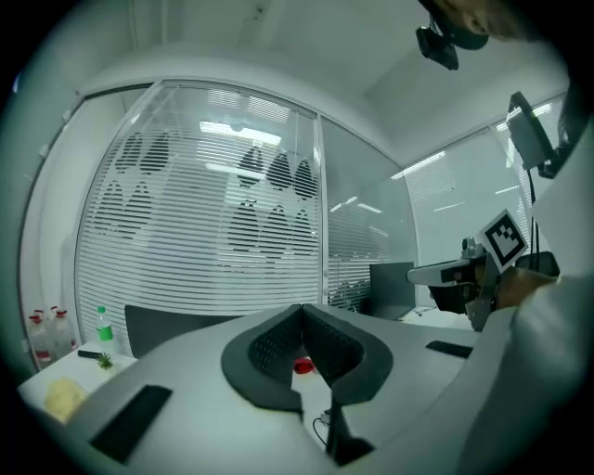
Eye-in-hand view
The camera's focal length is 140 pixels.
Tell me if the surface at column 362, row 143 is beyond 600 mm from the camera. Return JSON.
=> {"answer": true}
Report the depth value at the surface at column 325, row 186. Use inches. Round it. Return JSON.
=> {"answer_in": 30}
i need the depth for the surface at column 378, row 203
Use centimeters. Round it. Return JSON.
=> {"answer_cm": 102}
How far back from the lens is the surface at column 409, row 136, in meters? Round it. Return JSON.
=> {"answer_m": 1.32}
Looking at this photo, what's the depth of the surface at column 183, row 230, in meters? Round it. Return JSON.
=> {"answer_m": 0.48}
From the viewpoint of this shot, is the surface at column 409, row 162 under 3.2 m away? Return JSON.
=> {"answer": true}
